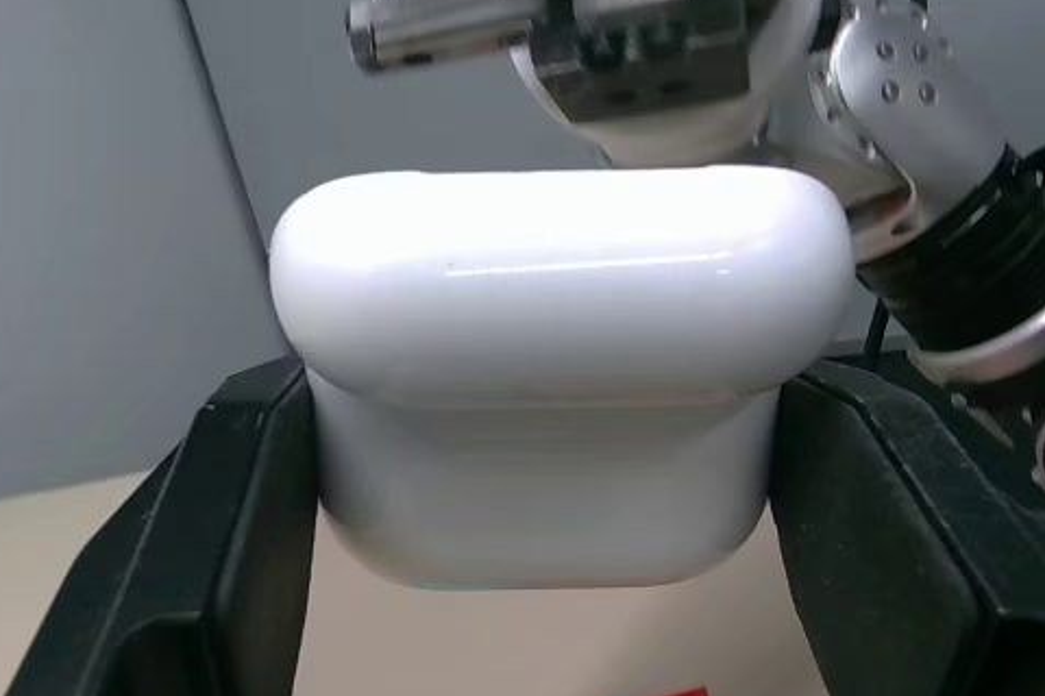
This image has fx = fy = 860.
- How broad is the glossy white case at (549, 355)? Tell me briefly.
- The span of the glossy white case at (549, 355) from edge to edge is 1.8 in.
